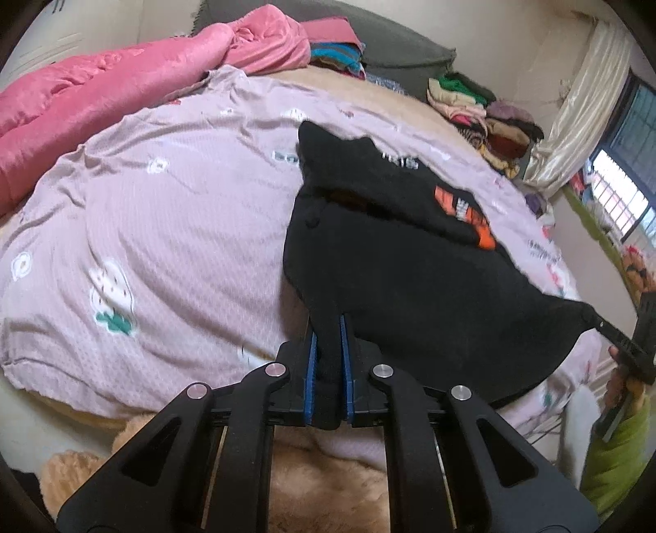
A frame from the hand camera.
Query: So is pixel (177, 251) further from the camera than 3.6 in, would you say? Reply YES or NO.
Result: YES
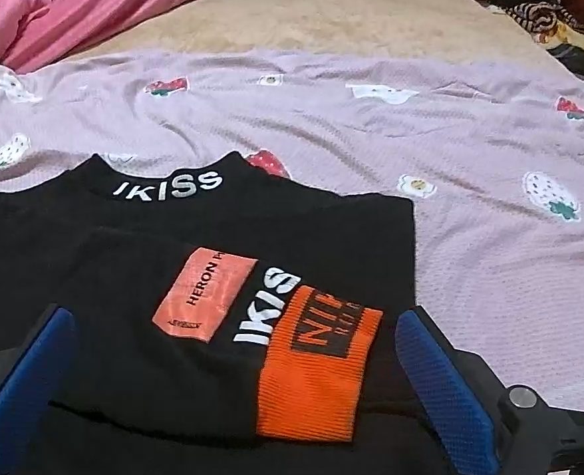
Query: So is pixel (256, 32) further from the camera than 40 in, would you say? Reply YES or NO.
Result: NO
